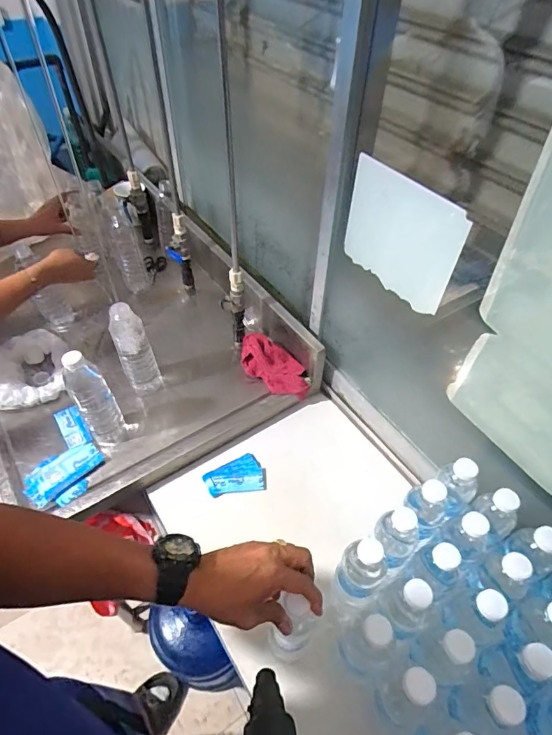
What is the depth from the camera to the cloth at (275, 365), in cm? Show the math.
Edge pixels: (241, 343), (308, 392)
True size parallel to the image plane ≈ 17.6 cm
Size in the image = √((308 − 241)² + (392 − 343)²) = 83 px
Focal length ≈ 430 px
Distance = focal length × true size / size in the image = 430 × 17.6 / 83 = 91.2 cm
